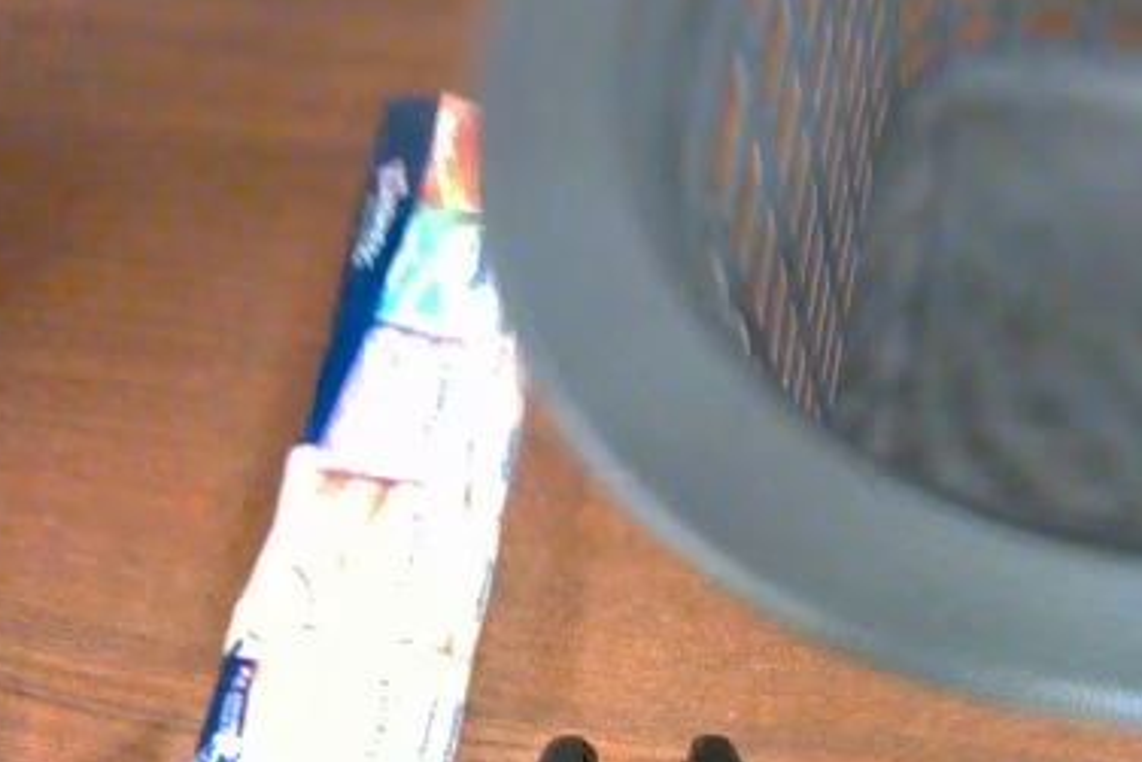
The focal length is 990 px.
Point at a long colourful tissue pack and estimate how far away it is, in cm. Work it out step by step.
Pixel: (359, 611)
Endpoints: (305, 431), (510, 478)
Size in pixels = √((510 − 305)² + (478 − 431)²) = 210 px
True size ≈ 7.6 cm
Distance from the camera = focal length × true size / size in pixels = 990 × 7.6 / 210 = 35.8 cm
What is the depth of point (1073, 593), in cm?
8.8
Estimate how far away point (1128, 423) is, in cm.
34.1
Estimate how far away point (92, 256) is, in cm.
45.9
